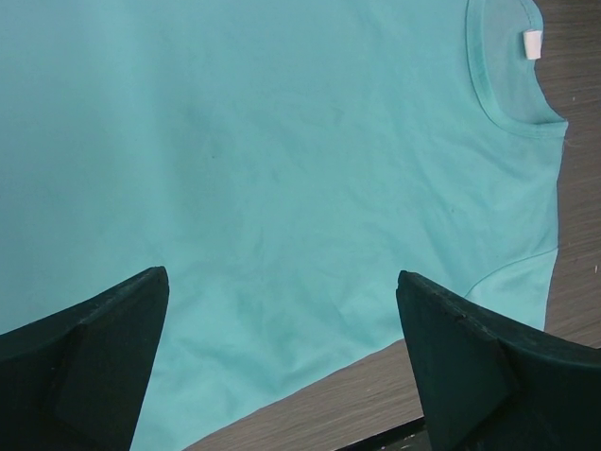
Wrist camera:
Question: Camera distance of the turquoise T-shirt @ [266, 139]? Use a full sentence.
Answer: The depth at the turquoise T-shirt @ [266, 139] is 0.330 m.

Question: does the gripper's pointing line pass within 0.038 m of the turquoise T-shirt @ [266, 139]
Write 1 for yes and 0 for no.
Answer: 0

